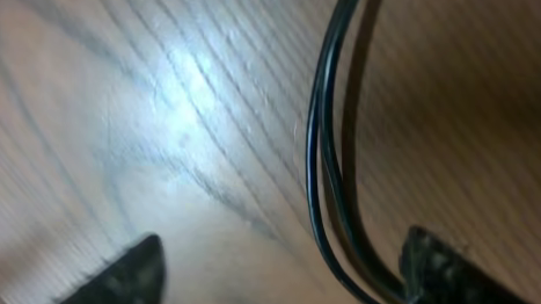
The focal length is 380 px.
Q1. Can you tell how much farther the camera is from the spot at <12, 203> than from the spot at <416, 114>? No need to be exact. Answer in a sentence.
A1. Depth-wise, the spot at <12, 203> exceeds the spot at <416, 114> by 3 inches.

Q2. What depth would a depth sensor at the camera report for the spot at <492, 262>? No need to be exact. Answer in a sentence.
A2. From the viewpoint of this photo, the spot at <492, 262> is 6 inches away.

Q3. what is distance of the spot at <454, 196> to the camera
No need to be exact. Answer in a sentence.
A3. Measured from the camera, the spot at <454, 196> is 6 inches away.

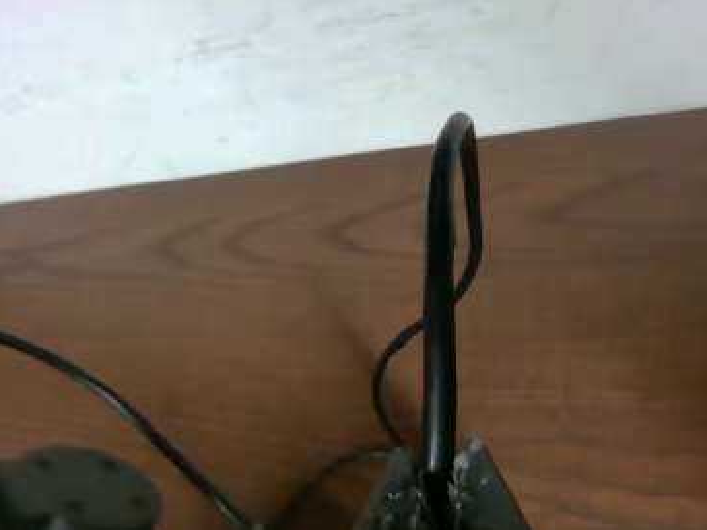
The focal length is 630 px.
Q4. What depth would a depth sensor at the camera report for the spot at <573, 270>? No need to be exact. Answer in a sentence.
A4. From the viewpoint of this photo, the spot at <573, 270> is 18 inches away.

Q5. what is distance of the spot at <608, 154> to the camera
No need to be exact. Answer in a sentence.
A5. Measured from the camera, the spot at <608, 154> is 21 inches away.

